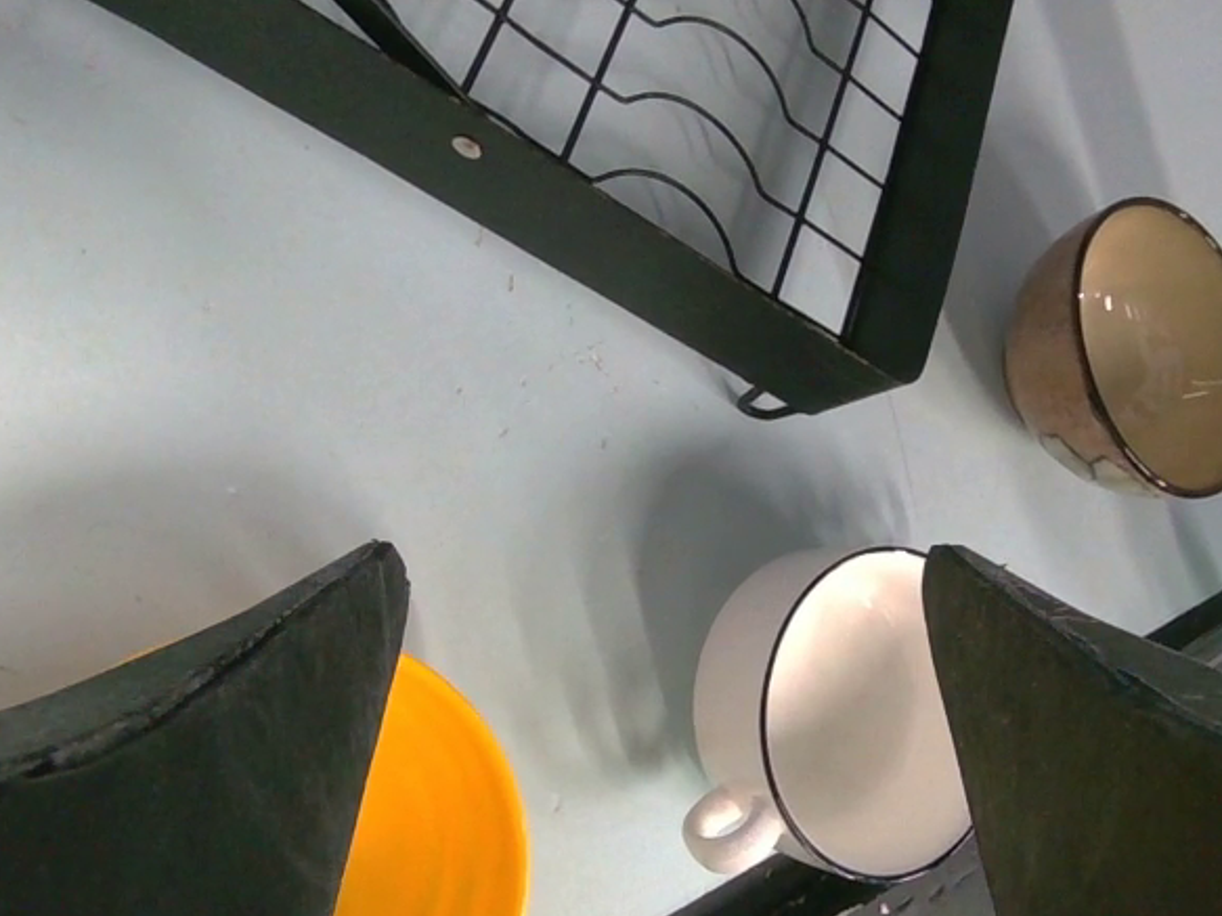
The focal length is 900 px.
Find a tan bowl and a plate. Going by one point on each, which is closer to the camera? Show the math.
Tan bowl: at (1137, 346), depth ~ 42.8 cm
Plate: at (432, 896), depth ~ 23.6 cm
Compare the depths: 23.6 < 42.8
Answer: plate
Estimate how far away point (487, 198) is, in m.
0.259
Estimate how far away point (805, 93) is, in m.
0.358
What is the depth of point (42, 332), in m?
0.238
